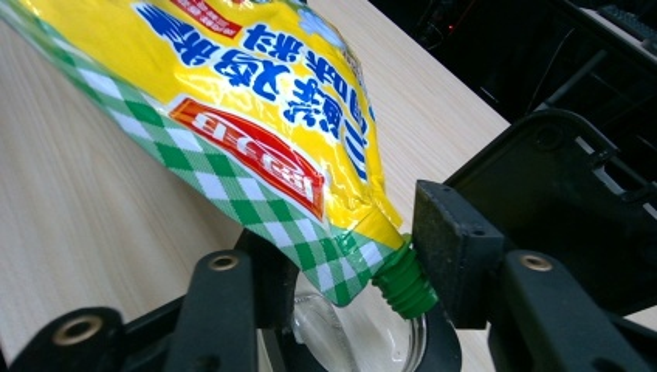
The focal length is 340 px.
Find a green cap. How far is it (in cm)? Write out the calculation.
Pixel: (400, 281)
Endpoints: (382, 289), (420, 271)
Size in pixels = sqrt((420 - 382)^2 + (289 - 271)^2) = 42 px
Physical size ≈ 1.2 cm
Depth = focal length * physical size / size in pixels = 340 * 1.2 / 42 = 9.7 cm
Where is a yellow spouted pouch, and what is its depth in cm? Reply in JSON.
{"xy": [225, 79], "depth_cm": 7.7}
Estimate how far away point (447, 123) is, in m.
0.44
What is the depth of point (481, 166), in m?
0.15
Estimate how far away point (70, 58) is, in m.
0.07
